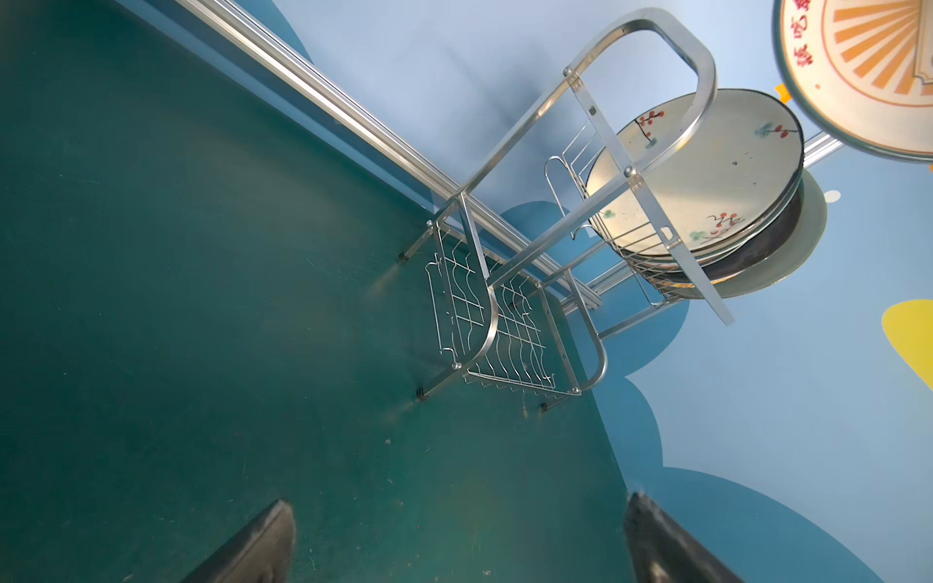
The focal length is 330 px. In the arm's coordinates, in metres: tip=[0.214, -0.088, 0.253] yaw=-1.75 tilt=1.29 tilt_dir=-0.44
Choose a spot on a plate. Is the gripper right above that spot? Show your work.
Plate: pixel (730, 177)
Where the gripper would land: (222, 579)
Error right in the picture ≈ 0.250 m
Error up in the picture ≈ 0.302 m
Picture right, in the arm's axes = (cos(yaw), sin(yaw)) = (cos(-1.75), sin(-1.75)) = (-0.178, -0.984)
Picture up, in the arm's axes = (-sin(yaw), cos(yaw)) = (0.984, -0.178)
Move = error right × picture right + error up × picture up = 0.250 × (-0.178, -0.984) + 0.302 × (0.984, -0.178) = (0.253, -0.300) m
New position = tip + move = (0.214, -0.088) + (0.253, -0.300) = (0.467, -0.388) m
Distance to move = √(0.253² + (-0.300)²) = 0.392 m
Lined up (within 0.02 m)? 0.392 ≥ 0.02, so no
